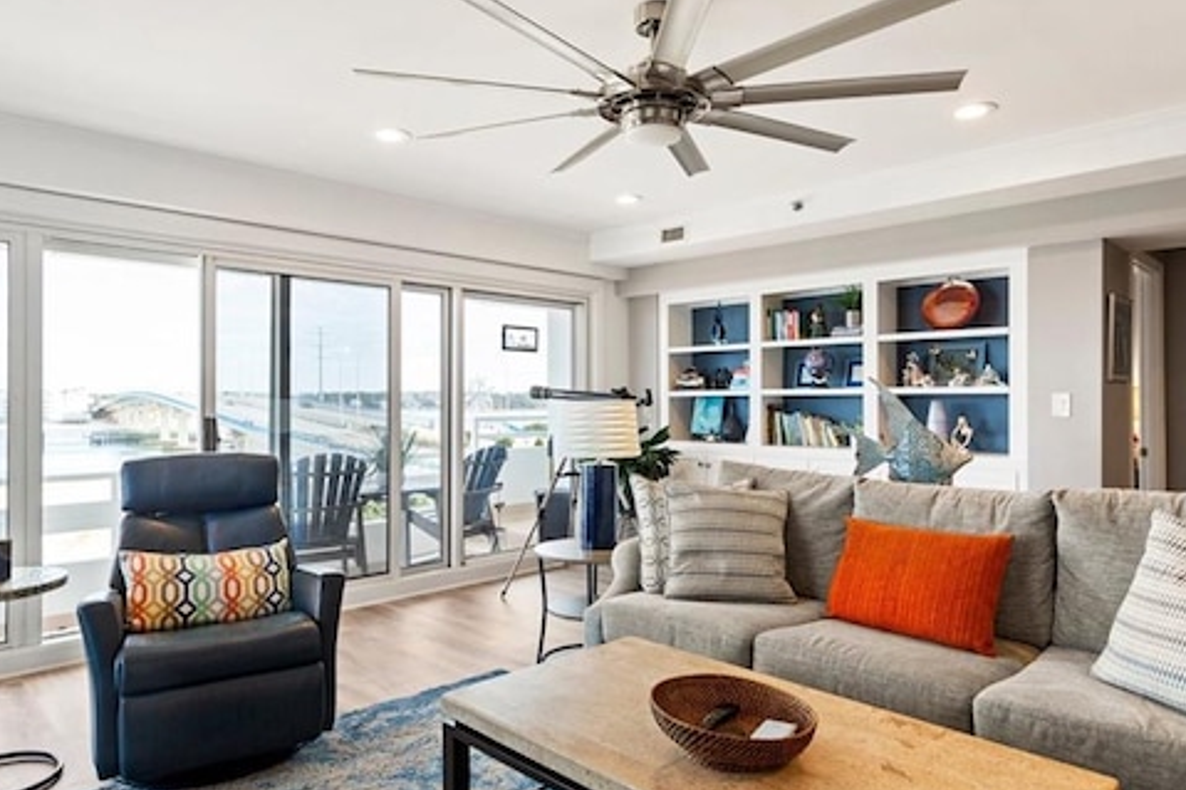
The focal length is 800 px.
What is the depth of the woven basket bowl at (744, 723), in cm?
178.9
